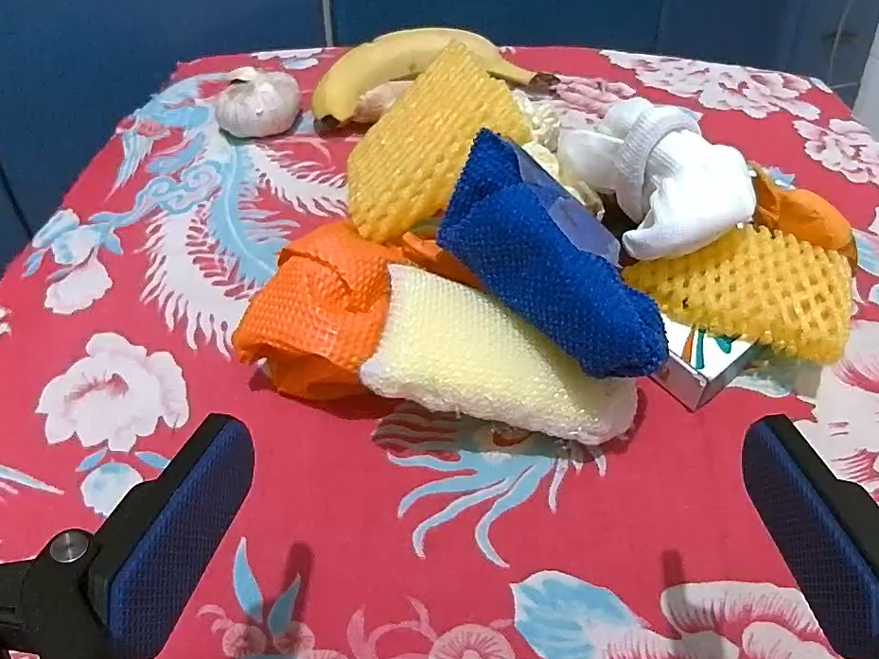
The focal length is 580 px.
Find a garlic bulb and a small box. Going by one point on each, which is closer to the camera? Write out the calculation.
Garlic bulb: at (261, 105), depth ≈ 31.7 cm
Small box: at (703, 365), depth ≈ 19.1 cm
Depths: 19.1 < 31.7
Closer: small box
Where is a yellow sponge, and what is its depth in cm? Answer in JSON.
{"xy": [777, 288], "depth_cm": 20.0}
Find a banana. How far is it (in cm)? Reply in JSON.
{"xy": [398, 54], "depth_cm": 37.2}
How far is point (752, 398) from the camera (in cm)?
20.3
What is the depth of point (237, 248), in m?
0.26
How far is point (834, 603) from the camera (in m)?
0.07
